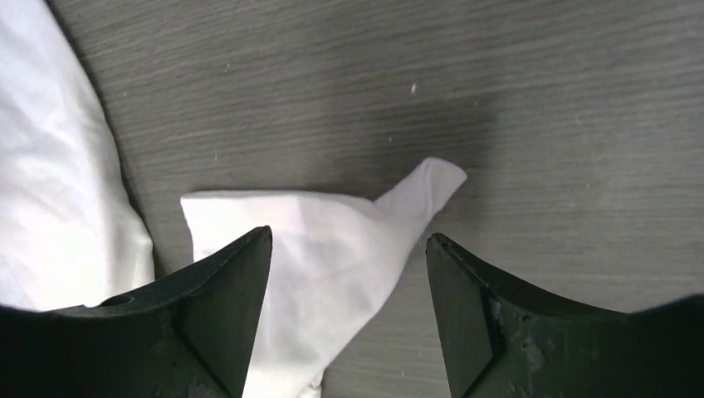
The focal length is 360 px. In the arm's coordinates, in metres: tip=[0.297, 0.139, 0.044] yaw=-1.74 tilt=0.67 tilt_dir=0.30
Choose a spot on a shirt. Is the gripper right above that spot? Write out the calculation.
Shirt: pixel (332, 236)
Going straight down, the gripper lands at: (361, 225)
Offset right in the image ≈ -0.016 m
Offset up in the image ≈ -0.010 m
Image right, in the arm's axes = (cos(yaw), sin(yaw)) = (cos(-1.74), sin(-1.74)) = (-0.168, -0.986)
Image up, in the arm's axes = (-sin(yaw), cos(yaw)) = (0.986, -0.168)
Move = offset right · image right + offset up · image up = -0.016 · (-0.168, -0.986) + (-0.010) · (0.986, -0.168) = (-0.007, 0.017) m
New position = tip + move = (0.297, 0.139) + (-0.007, 0.017) = (0.290, 0.156) m
Length of the move = √((-0.007)² + 0.017²) = 0.018 m
Lined up (within 0.02 m)? 0.018 < 0.02, so yes
